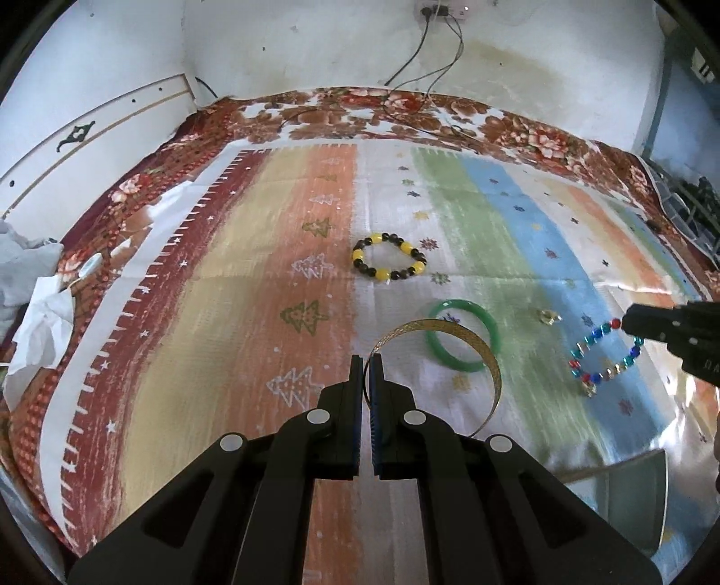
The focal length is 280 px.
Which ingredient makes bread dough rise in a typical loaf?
Yeast

distance from camera to the point at 364,295?
10.3 in

I'm trying to tell which is farther from the camera, the point at 221,416 or the striped cloth at pixel 270,270.
The striped cloth at pixel 270,270

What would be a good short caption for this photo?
A robot gripper picks up a bangle from a striped cloth.

what depth is the point at 163,288 at
10.0 in

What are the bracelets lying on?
A striped, patterned cloth

Looking at this photo, what's the depth of the point at 527,383?
8.1 in

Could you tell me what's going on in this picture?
A black gripper holds a thin gold bangle above a colourful striped cloth where beaded bracelets, a green bangle and a small ring-like item are laid out, with another dark gripper at the right by a beaded bracelet.

